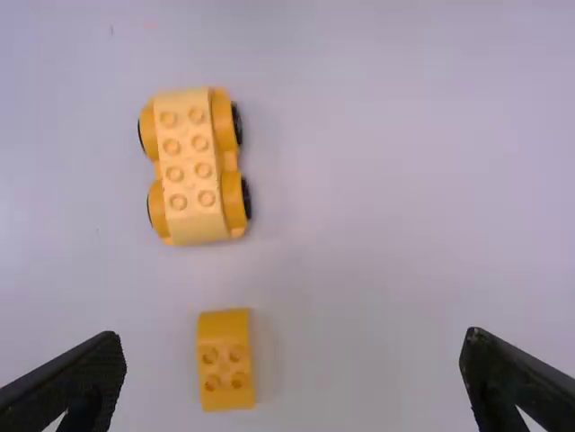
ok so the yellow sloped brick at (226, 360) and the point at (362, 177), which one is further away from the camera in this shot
point at (362, 177)

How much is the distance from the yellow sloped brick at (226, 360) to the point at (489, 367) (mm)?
160

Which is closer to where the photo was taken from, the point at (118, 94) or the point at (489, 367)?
point at (489, 367)

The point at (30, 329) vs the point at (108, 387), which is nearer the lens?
point at (108, 387)

